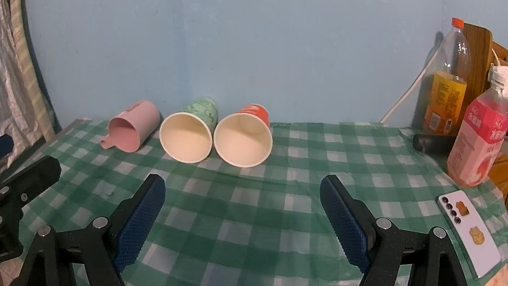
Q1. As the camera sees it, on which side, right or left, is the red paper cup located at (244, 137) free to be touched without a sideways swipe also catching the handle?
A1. Right

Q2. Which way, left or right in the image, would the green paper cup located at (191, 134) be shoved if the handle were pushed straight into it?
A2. Right

